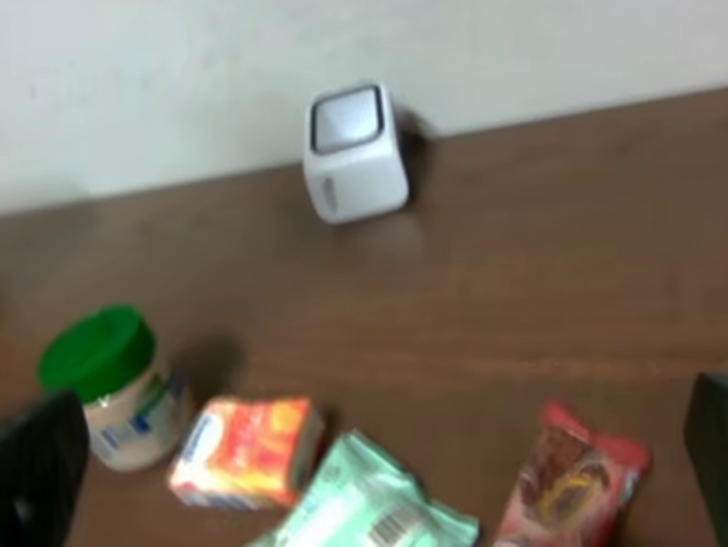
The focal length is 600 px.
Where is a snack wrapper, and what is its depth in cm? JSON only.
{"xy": [242, 465], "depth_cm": 30.7}
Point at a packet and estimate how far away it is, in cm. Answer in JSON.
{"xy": [585, 467], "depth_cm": 26.2}
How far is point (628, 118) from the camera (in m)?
0.55
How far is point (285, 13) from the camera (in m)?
0.61
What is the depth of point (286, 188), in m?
0.66
